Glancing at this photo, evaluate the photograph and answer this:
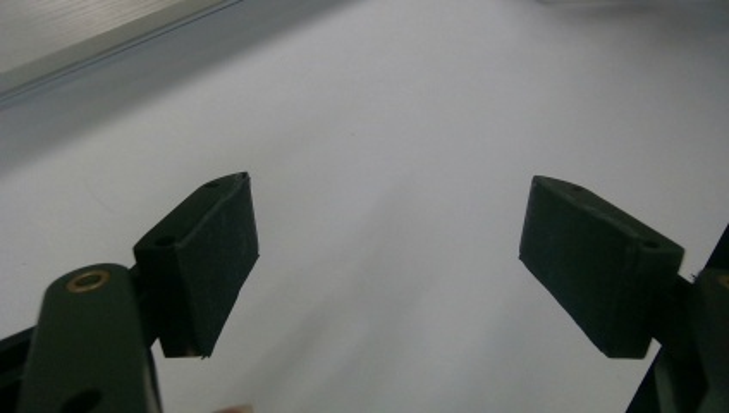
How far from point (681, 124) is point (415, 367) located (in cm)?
24.2

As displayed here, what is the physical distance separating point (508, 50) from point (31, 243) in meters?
0.29

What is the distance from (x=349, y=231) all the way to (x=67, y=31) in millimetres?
189

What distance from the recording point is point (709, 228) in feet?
0.67

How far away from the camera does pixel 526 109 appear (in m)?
0.23

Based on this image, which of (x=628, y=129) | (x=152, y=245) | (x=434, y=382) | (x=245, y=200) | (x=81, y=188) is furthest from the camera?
(x=628, y=129)

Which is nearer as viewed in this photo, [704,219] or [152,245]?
[152,245]

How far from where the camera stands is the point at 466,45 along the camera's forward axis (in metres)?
0.26

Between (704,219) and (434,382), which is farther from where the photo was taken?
(704,219)

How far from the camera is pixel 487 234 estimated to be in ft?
0.61

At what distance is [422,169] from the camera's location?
0.20 metres

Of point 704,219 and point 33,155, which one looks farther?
point 704,219

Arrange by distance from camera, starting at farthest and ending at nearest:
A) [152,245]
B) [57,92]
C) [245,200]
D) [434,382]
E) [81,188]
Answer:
[57,92]
[81,188]
[434,382]
[245,200]
[152,245]

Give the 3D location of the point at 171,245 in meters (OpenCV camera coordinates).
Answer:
(-0.037, 0.007, 0.071)

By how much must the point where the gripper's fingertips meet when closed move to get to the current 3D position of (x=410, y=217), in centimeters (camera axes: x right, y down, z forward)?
(1.8, 1.0, 7.8)

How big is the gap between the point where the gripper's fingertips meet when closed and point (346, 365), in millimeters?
80

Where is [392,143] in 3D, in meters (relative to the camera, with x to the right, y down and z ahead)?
(0.016, -0.035, 0.207)

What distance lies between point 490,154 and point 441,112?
39mm

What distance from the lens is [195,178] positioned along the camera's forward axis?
0.18 metres

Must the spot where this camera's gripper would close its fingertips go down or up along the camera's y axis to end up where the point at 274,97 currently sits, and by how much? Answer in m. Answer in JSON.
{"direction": "up", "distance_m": 0.058}

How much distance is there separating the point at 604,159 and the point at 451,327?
0.14 m

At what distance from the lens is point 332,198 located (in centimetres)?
18.6

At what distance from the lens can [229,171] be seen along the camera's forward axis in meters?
0.19

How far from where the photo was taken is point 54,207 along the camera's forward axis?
16.7 cm

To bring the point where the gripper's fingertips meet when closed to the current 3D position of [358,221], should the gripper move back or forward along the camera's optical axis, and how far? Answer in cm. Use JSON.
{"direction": "forward", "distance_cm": 7.4}

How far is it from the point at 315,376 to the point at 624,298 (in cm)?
11.2

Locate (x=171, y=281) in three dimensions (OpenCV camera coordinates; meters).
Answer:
(-0.037, 0.014, 0.072)
